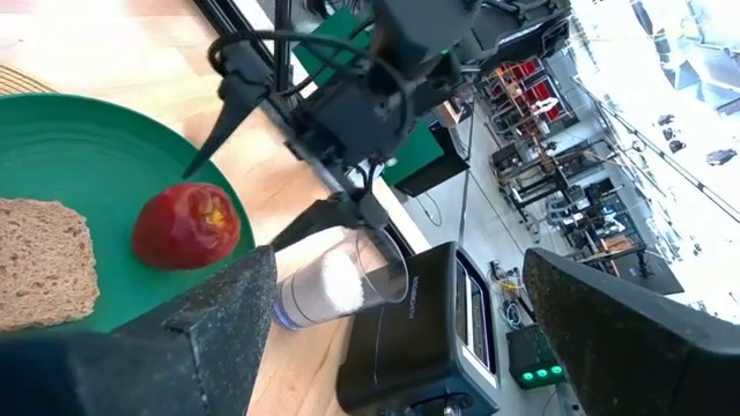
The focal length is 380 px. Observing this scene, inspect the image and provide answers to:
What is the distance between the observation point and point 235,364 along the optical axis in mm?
78

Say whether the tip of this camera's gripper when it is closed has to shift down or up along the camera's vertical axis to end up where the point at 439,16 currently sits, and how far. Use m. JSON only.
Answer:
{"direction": "up", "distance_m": 0.138}

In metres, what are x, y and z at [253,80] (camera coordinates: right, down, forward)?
(-0.078, -0.088, 0.260)

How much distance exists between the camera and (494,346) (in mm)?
496

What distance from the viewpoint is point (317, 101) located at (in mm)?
268

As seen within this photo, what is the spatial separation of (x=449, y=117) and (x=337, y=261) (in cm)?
151.6

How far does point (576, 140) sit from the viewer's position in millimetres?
4604

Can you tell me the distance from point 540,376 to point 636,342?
3373 millimetres

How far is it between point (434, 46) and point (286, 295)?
300 millimetres

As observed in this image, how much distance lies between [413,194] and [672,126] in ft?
11.832

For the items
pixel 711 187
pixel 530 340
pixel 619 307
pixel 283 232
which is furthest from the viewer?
pixel 711 187

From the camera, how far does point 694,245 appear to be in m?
3.977

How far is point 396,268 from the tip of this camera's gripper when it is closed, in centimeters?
30.4

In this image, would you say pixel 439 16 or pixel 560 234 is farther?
pixel 560 234

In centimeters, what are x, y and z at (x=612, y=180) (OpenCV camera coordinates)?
(288.7, -31.4, 441.5)

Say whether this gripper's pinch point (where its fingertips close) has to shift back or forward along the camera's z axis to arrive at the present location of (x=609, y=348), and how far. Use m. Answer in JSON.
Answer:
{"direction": "back", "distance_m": 0.036}

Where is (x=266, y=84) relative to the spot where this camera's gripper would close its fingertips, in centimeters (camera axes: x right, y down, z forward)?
(-8.1, -10.4, 15.4)

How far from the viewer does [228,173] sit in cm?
47.3

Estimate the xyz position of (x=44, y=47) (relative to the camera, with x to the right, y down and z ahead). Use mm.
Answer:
(-305, -151, 355)

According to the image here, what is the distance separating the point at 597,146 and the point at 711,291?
6.194ft

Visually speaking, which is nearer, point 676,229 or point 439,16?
point 439,16

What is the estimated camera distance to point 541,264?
9.6 cm

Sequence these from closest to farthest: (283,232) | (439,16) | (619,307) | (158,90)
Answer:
(619,307), (439,16), (283,232), (158,90)

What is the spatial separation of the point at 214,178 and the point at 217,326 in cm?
36.5

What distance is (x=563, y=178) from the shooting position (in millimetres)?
4549

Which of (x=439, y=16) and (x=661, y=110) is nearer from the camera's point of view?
(x=439, y=16)

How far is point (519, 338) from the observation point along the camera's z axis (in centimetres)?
315.0
